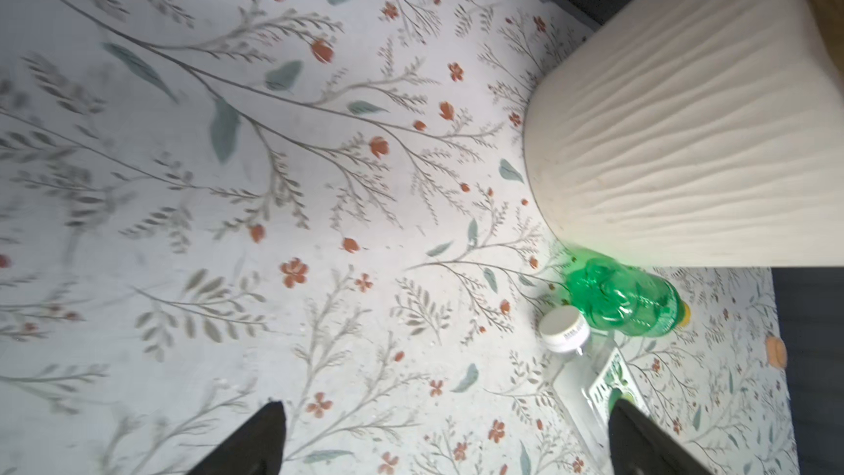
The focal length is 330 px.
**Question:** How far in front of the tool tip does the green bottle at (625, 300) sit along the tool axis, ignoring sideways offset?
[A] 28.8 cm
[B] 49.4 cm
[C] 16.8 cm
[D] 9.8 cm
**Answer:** C

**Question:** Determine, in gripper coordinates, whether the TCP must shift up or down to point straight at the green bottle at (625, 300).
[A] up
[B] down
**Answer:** B

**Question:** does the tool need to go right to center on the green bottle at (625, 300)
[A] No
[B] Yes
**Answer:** B

